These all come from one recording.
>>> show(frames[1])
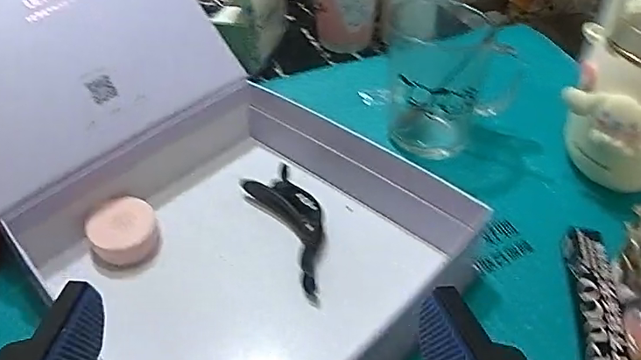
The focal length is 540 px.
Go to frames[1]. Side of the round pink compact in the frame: left.
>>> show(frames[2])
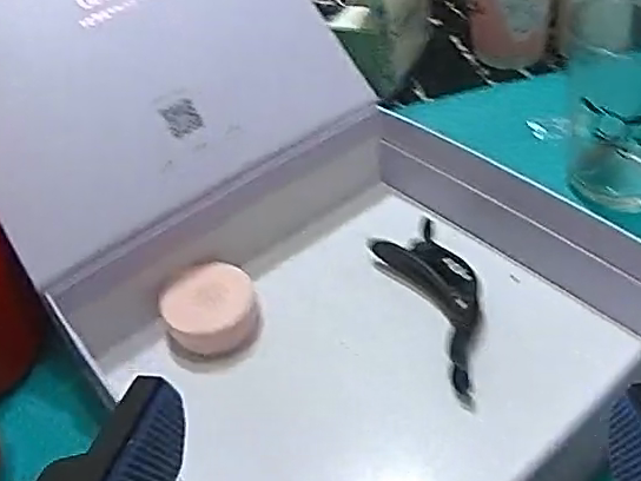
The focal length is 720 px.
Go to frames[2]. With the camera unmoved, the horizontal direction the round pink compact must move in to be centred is right.
